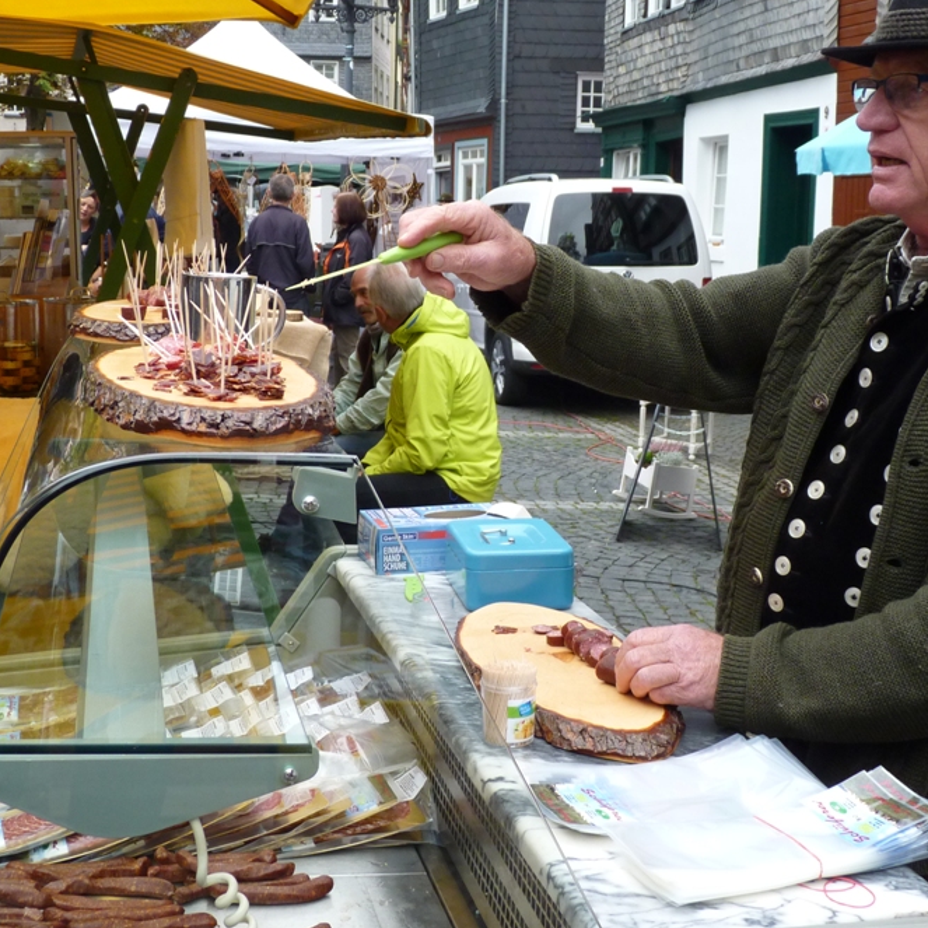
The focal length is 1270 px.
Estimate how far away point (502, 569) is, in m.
2.53
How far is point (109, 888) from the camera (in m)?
1.95
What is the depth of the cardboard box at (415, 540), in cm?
274.0
